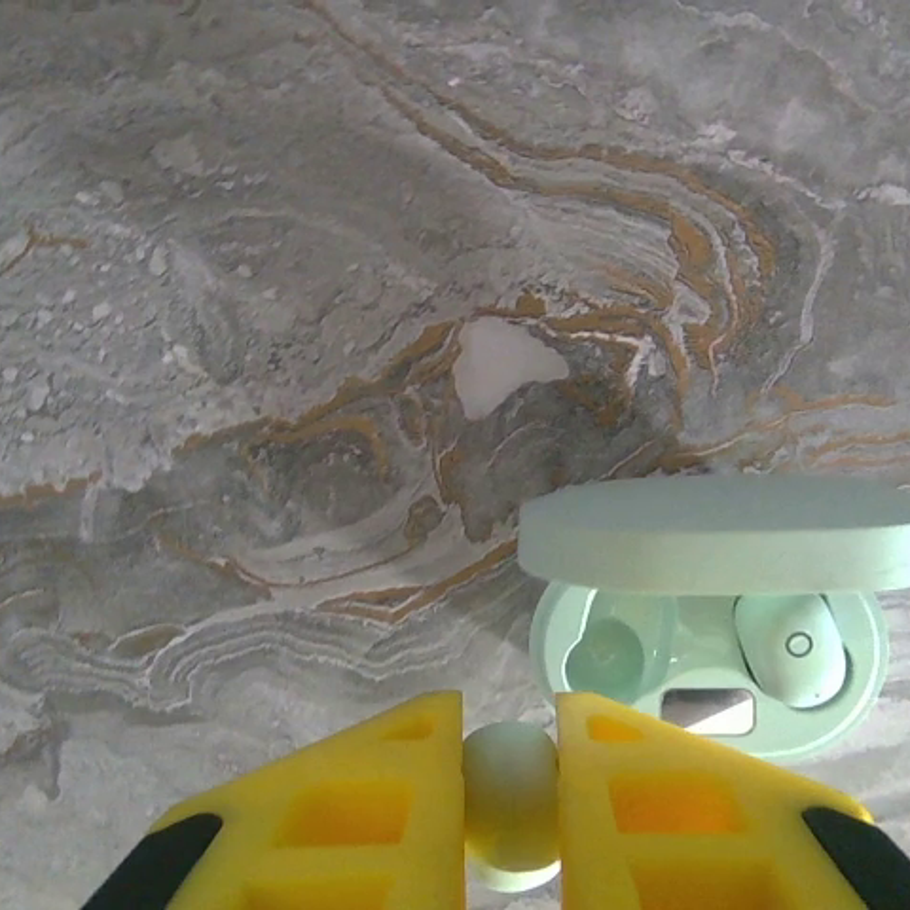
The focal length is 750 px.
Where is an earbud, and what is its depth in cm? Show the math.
Position in the image: (787, 634)
Endpoints: (745, 658), (840, 639)
Size in the image = √((840 − 745)² + (658 − 639)²) = 97 px
Real size ≈ 1.5 cm
Distance from the camera = focal length × real size ÷ size in the image = 750 × 1.5 ÷ 97 = 11.6 cm
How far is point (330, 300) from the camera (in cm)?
14.5
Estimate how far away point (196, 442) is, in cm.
15.1
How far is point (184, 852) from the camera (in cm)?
5.8
